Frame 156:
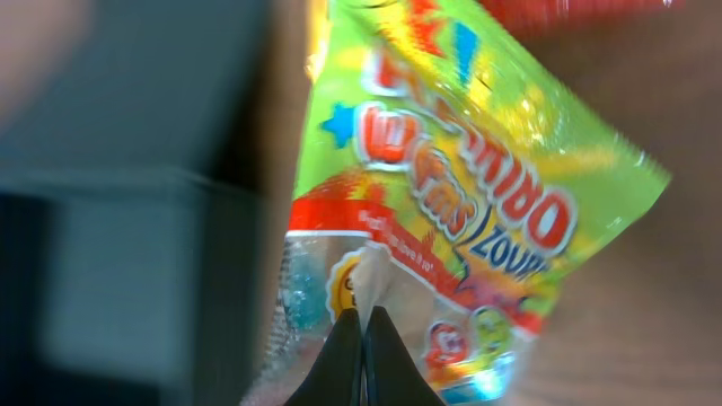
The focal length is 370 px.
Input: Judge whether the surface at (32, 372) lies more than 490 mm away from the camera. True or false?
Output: False.
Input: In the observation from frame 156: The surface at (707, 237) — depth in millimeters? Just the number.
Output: 213
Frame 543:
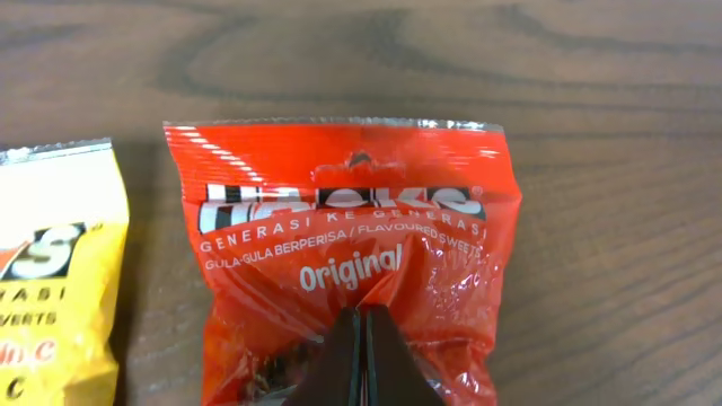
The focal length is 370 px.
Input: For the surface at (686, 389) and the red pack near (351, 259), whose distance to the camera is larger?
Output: surface at (686, 389)
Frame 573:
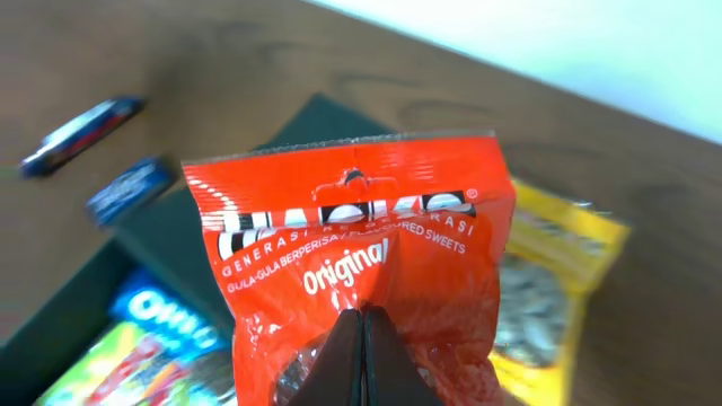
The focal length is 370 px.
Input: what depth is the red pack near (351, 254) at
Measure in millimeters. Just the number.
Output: 99
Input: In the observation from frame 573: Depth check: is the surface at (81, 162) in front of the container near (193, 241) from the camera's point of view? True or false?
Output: False.
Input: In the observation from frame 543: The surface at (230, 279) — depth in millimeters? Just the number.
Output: 104
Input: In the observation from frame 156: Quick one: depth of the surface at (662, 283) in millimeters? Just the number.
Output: 216
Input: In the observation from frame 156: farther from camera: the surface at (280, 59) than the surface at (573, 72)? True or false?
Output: True.
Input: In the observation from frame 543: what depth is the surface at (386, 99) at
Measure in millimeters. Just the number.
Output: 166
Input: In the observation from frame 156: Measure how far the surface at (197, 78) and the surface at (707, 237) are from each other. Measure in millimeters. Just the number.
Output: 346
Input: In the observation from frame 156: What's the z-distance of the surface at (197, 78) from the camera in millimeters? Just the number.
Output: 267
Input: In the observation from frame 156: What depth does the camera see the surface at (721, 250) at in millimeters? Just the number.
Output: 211
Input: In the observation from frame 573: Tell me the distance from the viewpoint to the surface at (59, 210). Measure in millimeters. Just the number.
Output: 395
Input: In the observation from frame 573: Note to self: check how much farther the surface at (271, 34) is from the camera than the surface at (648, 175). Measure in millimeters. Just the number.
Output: 130
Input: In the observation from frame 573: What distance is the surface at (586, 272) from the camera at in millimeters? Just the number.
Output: 293
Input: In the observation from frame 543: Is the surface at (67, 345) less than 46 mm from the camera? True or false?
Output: False.
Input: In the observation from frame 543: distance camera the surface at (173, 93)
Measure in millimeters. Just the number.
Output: 155
